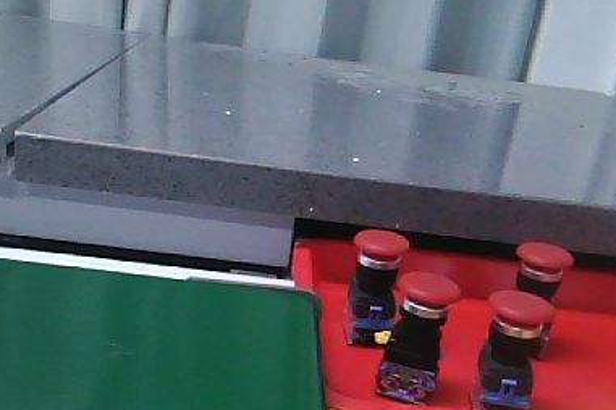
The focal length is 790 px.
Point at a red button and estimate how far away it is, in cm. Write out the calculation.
Pixel: (524, 309)
Edge pixels: (493, 309), (553, 309)
Apparent size = 553 - 493 = 60 px
Actual size ≈ 3.5 cm
Depth = focal length · actual size / apparent size = 790 · 3.5 / 60 = 46.1 cm
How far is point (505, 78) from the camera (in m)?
1.20
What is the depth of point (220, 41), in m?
1.22
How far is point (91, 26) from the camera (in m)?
1.15
